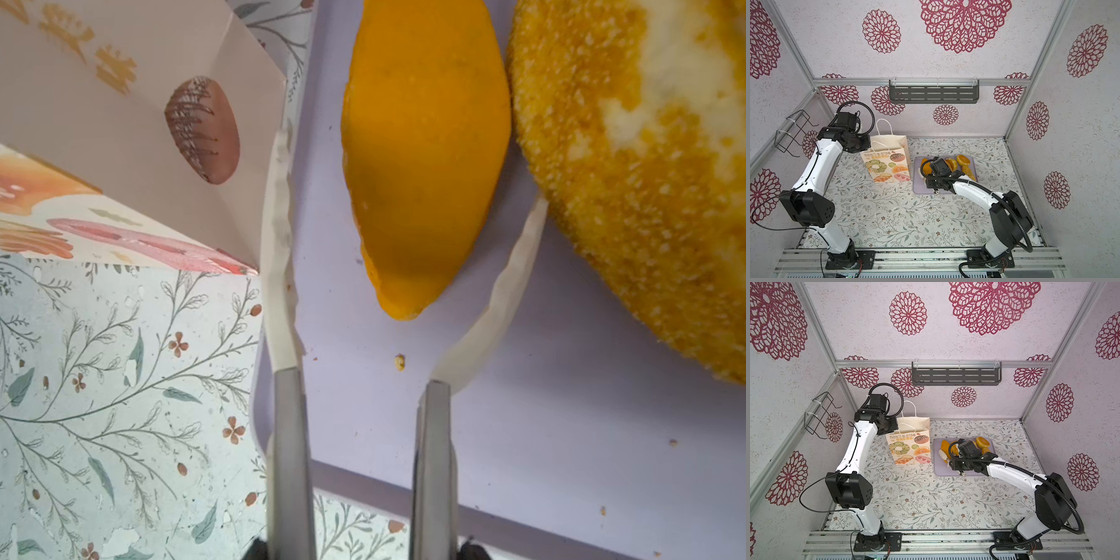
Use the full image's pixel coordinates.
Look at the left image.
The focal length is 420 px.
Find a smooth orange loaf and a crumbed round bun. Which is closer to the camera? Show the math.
Smooth orange loaf: pixel (424, 140), depth ~ 16.1 cm
Crumbed round bun: pixel (745, 179), depth ~ 10.9 cm
Comparison: 10.9 < 16.1
Answer: crumbed round bun
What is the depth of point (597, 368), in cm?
17.4
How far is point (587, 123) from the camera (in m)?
0.136
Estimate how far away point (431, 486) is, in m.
0.092
